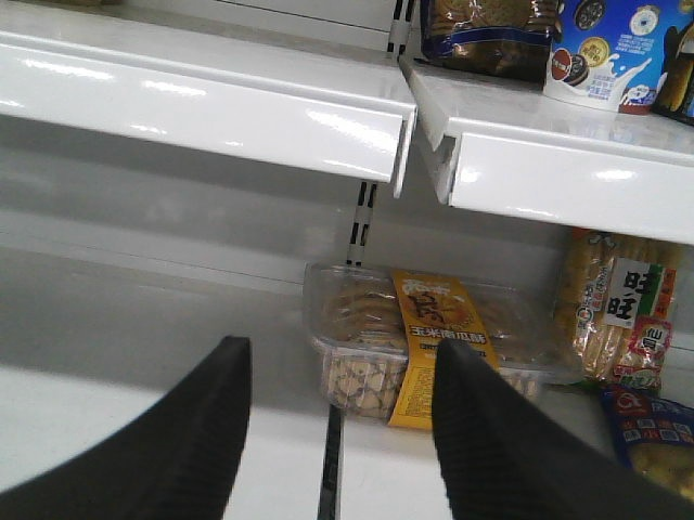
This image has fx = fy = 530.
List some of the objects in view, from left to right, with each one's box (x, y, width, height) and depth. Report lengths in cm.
1. clear plastic food container: [304, 264, 277, 155]; 47.3 cm
2. clear plastic snack package: [421, 0, 135, 82]; 42.6 cm
3. blue cookie canister: [543, 0, 151, 115]; 31.3 cm
4. clear plastic snack package: [554, 229, 129, 161]; 55.2 cm
5. clear plastic snack package: [602, 385, 92, 117]; 47.1 cm

